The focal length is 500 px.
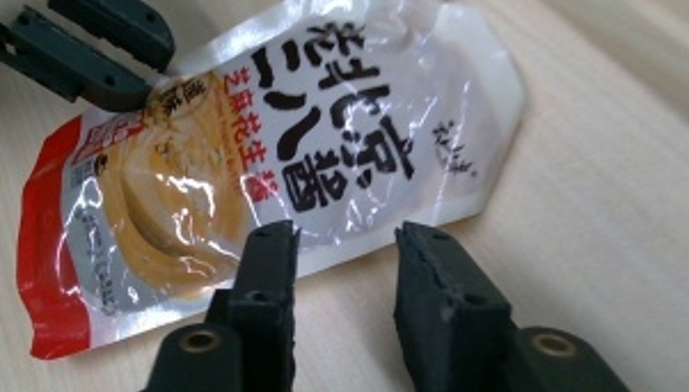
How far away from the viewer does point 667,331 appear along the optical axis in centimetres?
11.4

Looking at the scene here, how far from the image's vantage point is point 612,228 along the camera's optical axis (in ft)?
0.410

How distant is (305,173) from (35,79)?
0.091 meters

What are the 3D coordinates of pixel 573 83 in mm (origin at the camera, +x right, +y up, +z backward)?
(61, 30, -142)

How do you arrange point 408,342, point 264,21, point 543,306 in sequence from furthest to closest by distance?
point 264,21
point 543,306
point 408,342

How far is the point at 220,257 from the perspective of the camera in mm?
136

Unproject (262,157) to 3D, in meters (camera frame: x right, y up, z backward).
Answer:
(-0.023, 0.011, -0.139)

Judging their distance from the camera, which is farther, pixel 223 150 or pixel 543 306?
pixel 223 150

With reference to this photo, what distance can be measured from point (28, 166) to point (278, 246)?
6.18 inches

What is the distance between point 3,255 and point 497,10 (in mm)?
194

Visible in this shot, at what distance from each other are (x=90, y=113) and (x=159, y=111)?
4.2 cm

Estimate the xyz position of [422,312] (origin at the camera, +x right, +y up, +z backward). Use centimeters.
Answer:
(1.3, -2.0, -8.7)

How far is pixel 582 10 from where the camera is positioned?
0.149m

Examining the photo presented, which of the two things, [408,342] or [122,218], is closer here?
[408,342]

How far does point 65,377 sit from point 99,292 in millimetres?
34

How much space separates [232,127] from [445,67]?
63mm

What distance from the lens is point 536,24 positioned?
151 millimetres

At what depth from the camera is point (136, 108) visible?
159 millimetres

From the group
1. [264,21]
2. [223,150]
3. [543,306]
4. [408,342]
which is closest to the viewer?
[408,342]

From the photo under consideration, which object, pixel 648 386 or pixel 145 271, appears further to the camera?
pixel 145 271

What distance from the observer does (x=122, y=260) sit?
143 millimetres

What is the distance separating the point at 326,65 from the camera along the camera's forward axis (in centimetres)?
14.6

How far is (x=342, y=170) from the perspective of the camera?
135 millimetres
